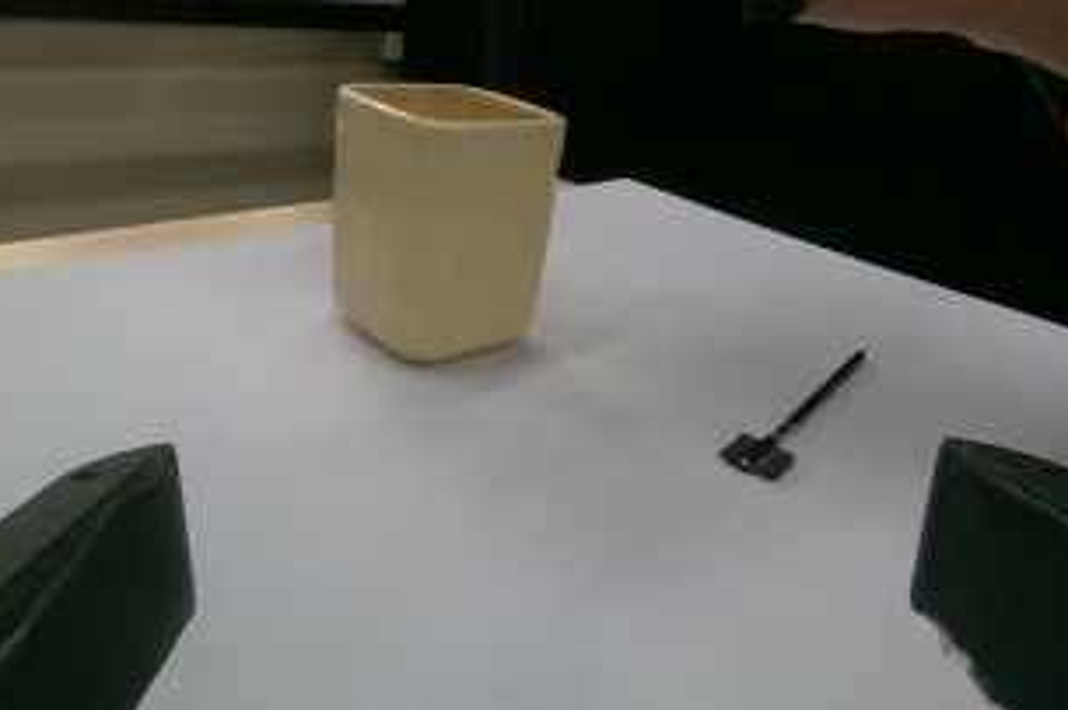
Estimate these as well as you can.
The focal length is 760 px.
- Does the width of the cream square cup exceed 21 cm? (yes/no)
- no
- How far would I have to move to get from the cream square cup near [442, 218] to the small black applicator near [793, 421] in a straight line (centimetres)?
- around 18.2 cm
